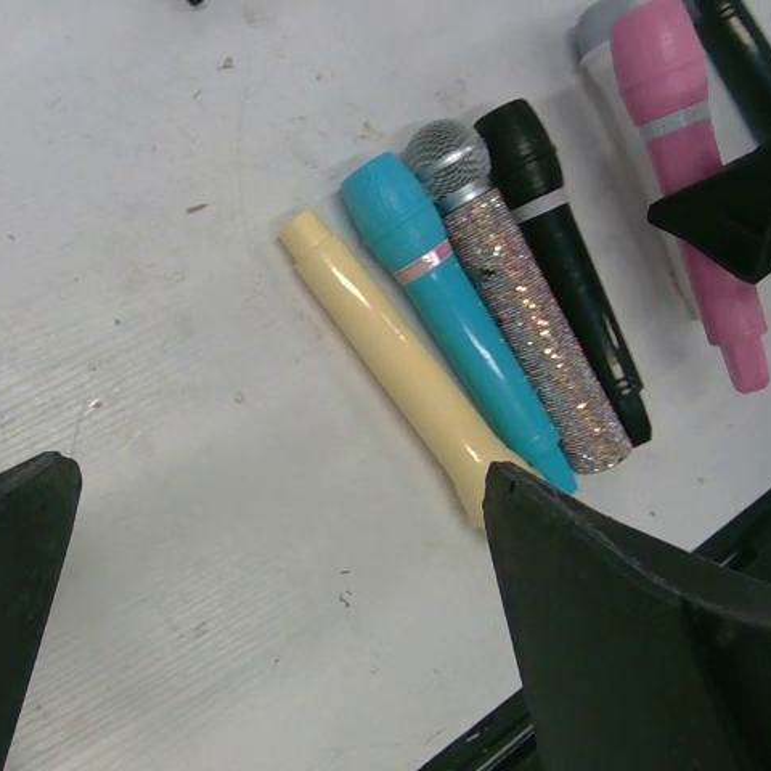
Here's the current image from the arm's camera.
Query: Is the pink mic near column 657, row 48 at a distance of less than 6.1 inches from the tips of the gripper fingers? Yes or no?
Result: No
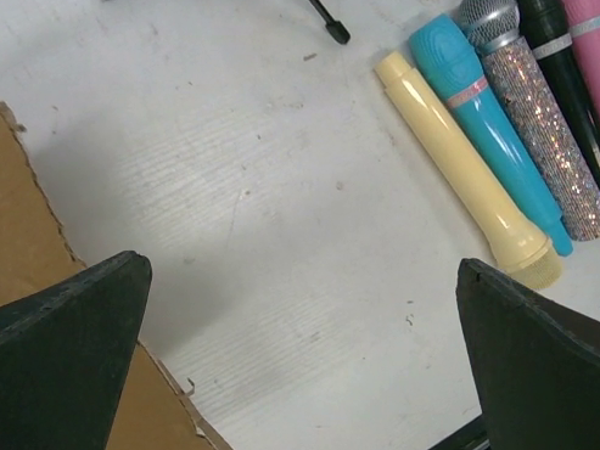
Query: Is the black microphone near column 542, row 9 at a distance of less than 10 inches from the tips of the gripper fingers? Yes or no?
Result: No
